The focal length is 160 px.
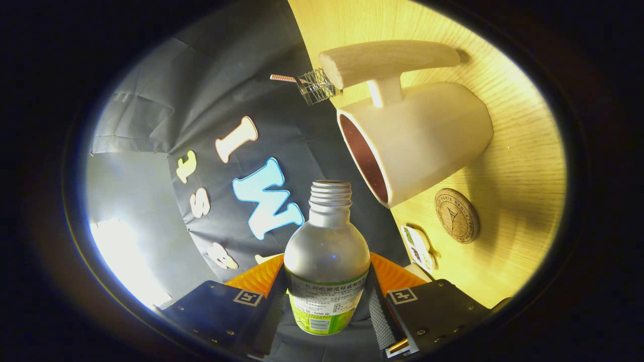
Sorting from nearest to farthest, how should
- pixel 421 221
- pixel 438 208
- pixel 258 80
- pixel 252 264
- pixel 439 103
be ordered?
pixel 439 103, pixel 438 208, pixel 421 221, pixel 258 80, pixel 252 264

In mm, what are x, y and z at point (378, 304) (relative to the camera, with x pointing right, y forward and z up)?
(29, 65, -75)

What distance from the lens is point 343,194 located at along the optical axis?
102 mm

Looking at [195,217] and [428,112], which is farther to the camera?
[195,217]

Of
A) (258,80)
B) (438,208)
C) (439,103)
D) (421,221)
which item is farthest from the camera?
(258,80)

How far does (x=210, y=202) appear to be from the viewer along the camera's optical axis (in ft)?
2.650

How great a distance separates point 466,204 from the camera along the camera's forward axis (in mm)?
134

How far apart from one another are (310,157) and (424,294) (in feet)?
2.165

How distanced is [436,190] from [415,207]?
12.3cm

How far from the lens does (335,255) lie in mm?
93

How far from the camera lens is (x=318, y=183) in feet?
0.343

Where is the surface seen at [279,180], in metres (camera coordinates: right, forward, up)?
(-0.206, 0.703, 0.033)

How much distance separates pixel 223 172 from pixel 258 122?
0.359 meters

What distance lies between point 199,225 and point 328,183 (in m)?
1.187

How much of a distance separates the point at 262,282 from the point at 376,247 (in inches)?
26.05

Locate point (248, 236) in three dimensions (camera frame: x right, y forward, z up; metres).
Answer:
(-0.407, 0.762, -0.295)

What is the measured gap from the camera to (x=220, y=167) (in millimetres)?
773

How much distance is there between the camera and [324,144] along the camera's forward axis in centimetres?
65.8

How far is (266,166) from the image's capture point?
712 mm

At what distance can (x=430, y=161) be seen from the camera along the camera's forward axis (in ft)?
0.236

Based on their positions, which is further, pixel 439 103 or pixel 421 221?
pixel 421 221

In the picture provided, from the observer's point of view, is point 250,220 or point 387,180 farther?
point 250,220

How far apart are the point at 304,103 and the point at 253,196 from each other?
553 millimetres
